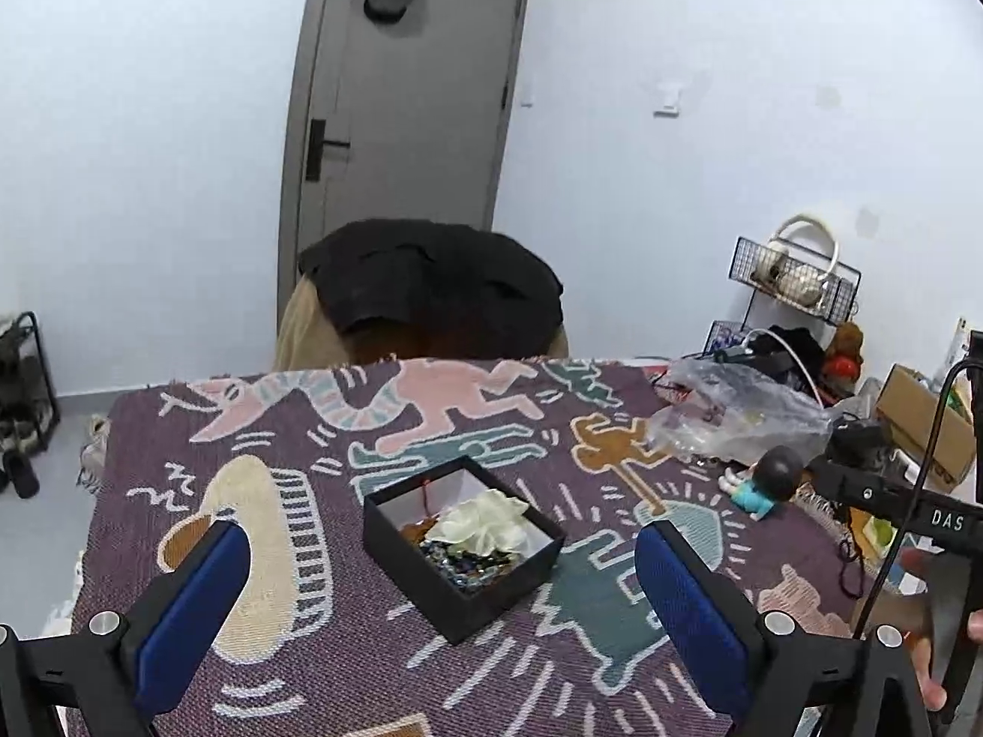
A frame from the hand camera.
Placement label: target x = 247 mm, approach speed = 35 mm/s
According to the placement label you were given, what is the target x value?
247 mm
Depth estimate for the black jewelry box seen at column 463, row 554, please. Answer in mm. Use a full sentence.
From the viewpoint of this photo, the black jewelry box seen at column 463, row 554 is 313 mm away.
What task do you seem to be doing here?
Sorting or packing small accessories
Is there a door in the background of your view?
Yes, there is
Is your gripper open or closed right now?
Open
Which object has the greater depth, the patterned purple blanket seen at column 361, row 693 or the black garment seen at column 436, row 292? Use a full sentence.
Seen from the camera, of the patterned purple blanket seen at column 361, row 693 and the black garment seen at column 436, row 292 the further one is the black garment.
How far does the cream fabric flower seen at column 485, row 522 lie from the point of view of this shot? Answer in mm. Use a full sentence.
Relative to the camera, the cream fabric flower seen at column 485, row 522 sits at a depth of 324 mm.
